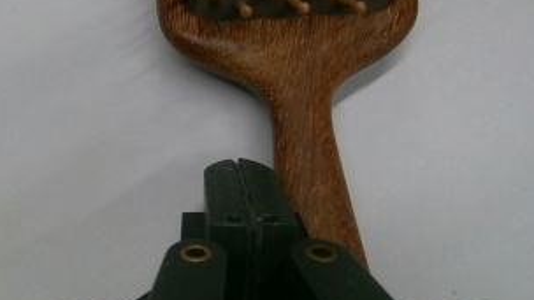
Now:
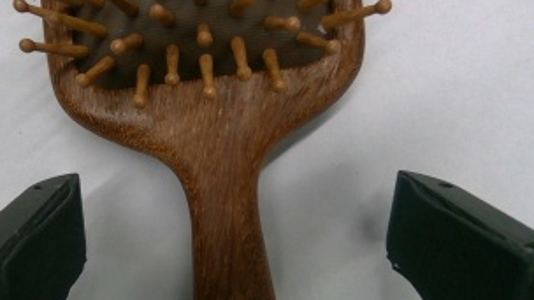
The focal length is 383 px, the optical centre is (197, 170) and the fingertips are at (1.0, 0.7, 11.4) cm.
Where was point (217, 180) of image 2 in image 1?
[300, 91]
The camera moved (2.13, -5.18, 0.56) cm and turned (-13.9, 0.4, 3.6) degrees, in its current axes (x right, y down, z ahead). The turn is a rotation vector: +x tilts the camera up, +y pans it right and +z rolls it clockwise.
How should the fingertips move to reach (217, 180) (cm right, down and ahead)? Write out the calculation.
Same point in image 1: (300, 91)
Lens distortion: small
Corrected for the turn = (300, 91) rotated by (13.9, -0.4, -3.6) degrees = (297, -20)
Disparity in y = -20 - 180 = -200 px
Pixels from centre = -20 - 170 = -190 px
Depth = (focal length * move down - pixels from centre * move ahead) / disparity = (383 * (-5.18) - (-190) * 0.56) / (-200) = (-1983.94 - (-106.4)) / (-200) = -1877.54 / (-200) = 9.4 cm
Right of the camera = (x - centre x) * depth / focal length = (217 - 197) * 9.4 / 383 = 0.5 cm
Down from the camera = (y - centre y) * depth / focal length = (180 - 170) * 9.4 / 383 = 0.2 cm
Offset = (right, down, depth) - fingertips = (0.5, 0.2, 9.4) - (1.0, 0.7, 11.4) = (-0.5, -0.5, -2.0) cm
Between the fingers? maybe
